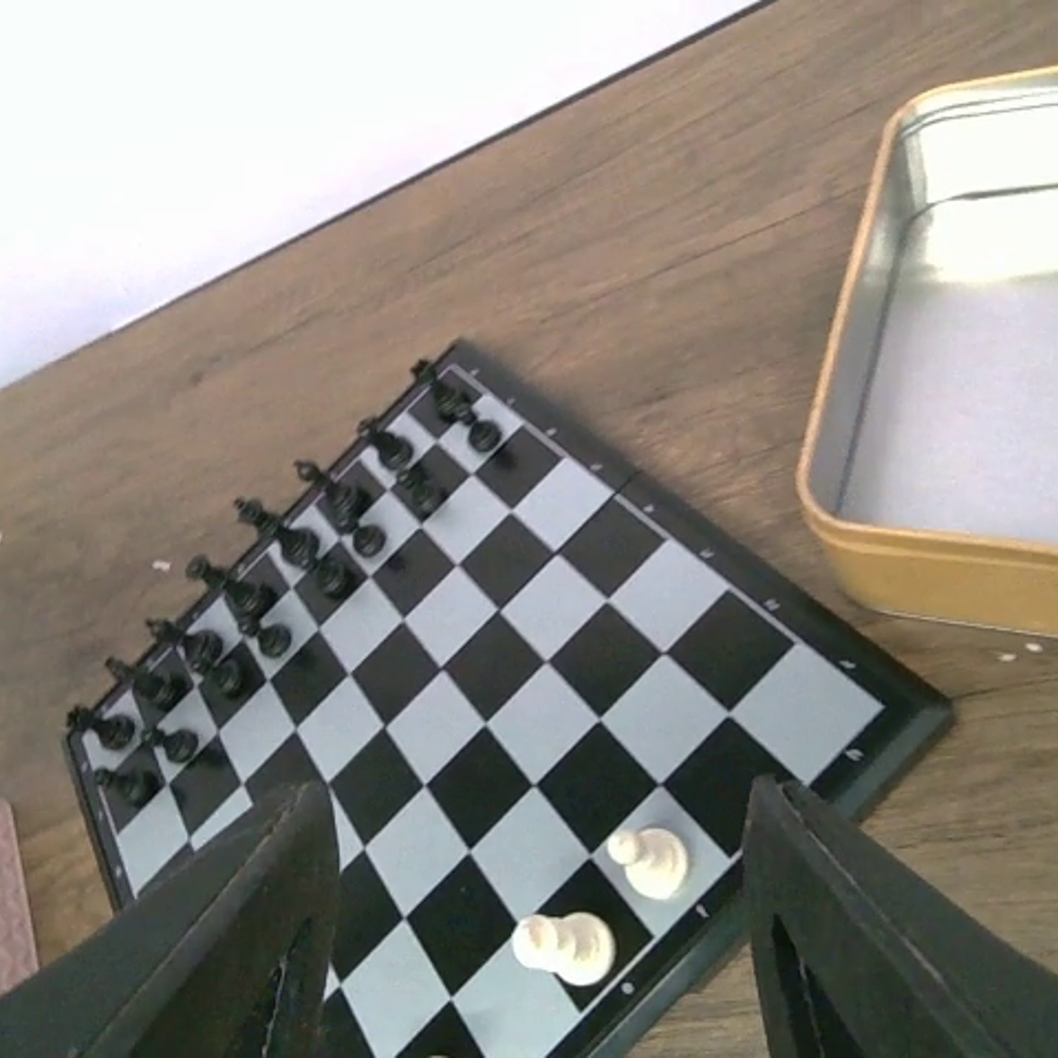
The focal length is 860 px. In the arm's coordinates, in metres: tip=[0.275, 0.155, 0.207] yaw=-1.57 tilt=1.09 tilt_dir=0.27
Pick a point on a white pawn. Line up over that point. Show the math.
White pawn: at (653, 858)
Spot straight below the gripper: (859, 996)
Gap right in the picture ~ -0.047 m
Gap up in the picture ~ 0.035 m
Picture right, in the arm's axes = (cos(yaw), sin(yaw)) = (cos(-1.57), sin(-1.57)) = (0.001, -1.000)
Picture up, in the arm's axes = (-sin(yaw), cos(yaw)) = (1.000, 0.001)
Move = gap right * picture right + gap up * picture up = -0.047 * (0.001, -1.000) + 0.035 * (1.000, 0.001) = (0.035, 0.047) m
Target = tip + move = (0.275, 0.155) + (0.035, 0.047) = (0.310, 0.202) m
Distance to move = sqrt(0.035**2 + 0.047**2) = 0.059 m
Lined up to begin with (within 0.02 m)? 0.059 >= 0.02, so no
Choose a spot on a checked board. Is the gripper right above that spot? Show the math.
Checked board: at (560, 662)
Spot straight below the gripper: (859, 996)
Gap right in the picture ~ -0.080 m
Gap up in the picture ~ 0.109 m
Picture right, in the arm's axes = (cos(yaw), sin(yaw)) = (cos(-1.57), sin(-1.57)) = (0.001, -1.000)
Picture up, in the arm's axes = (-sin(yaw), cos(yaw)) = (1.000, 0.001)
Move = gap right * picture right + gap up * picture up = -0.080 * (0.001, -1.000) + 0.109 * (1.000, 0.001) = (0.109, 0.080) m
Target = tip + move = (0.275, 0.155) + (0.109, 0.080) = (0.384, 0.235) m
Distance to move = sqrt(0.109**2 + 0.080**2) = 0.135 m
Lined up (within 0.02 m)? 0.135 >= 0.02, so no
